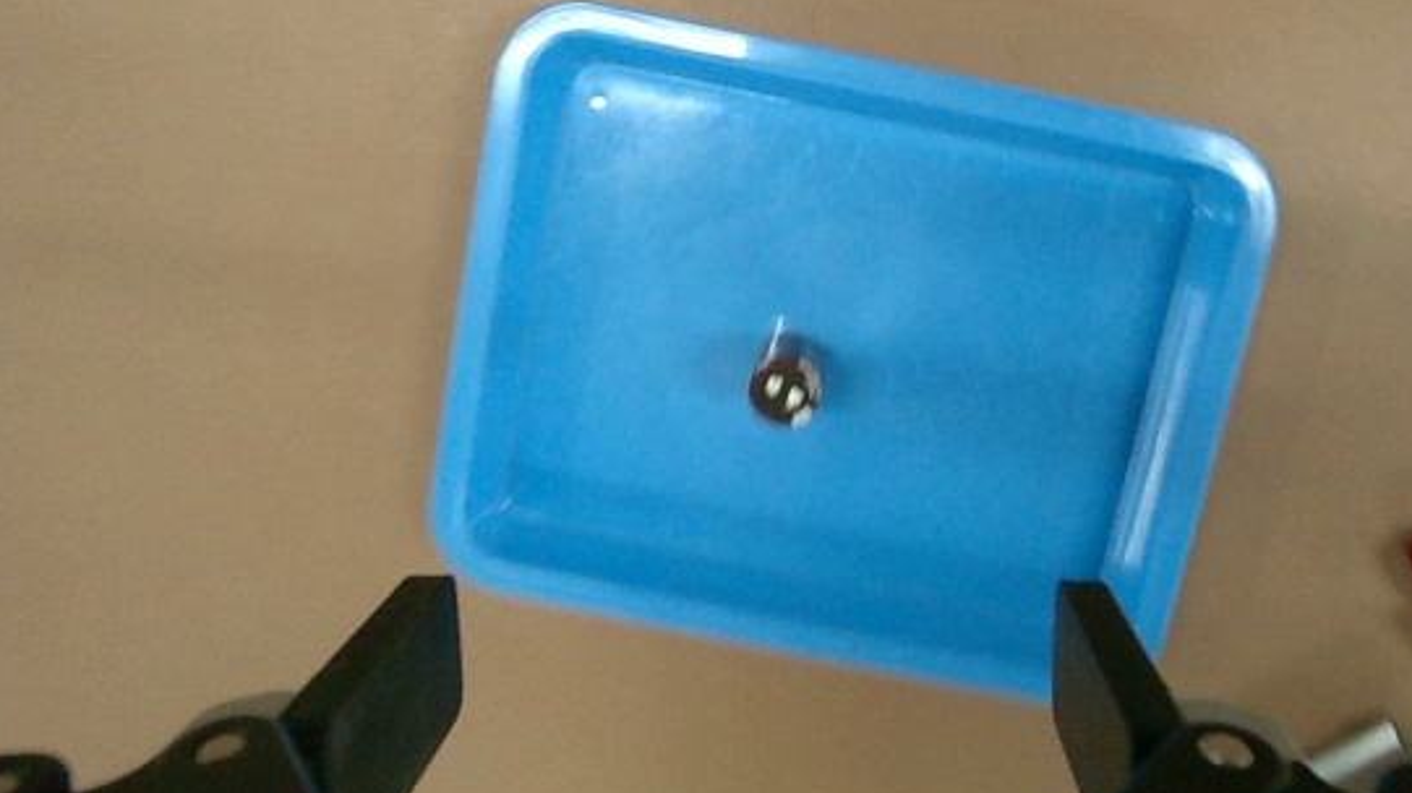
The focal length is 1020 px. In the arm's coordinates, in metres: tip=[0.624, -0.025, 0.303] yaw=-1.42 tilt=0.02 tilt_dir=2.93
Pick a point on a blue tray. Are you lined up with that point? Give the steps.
Blue tray: pixel (1016, 275)
Spot straight below the gripper: (803, 321)
Gap right in the picture: about 0.096 m
Gap up in the picture: about 0.020 m
Picture right, in the arm's axes = (cos(yaw), sin(yaw)) = (cos(-1.42), sin(-1.42)) = (0.150, -0.989)
Picture up, in the arm's axes = (-sin(yaw), cos(yaw)) = (0.989, 0.150)
Move = gap right * picture right + gap up * picture up = 0.096 * (0.150, -0.989) + 0.020 * (0.989, 0.150) = (0.034, -0.092) m
Target = tip + move = (0.624, -0.025) + (0.034, -0.092) = (0.658, -0.117) m
Distance to move = sqrt(0.034^2 + (-0.092)^2) = 0.098 m
Lined up (within 0.02 m)? 0.098 >= 0.02, so no
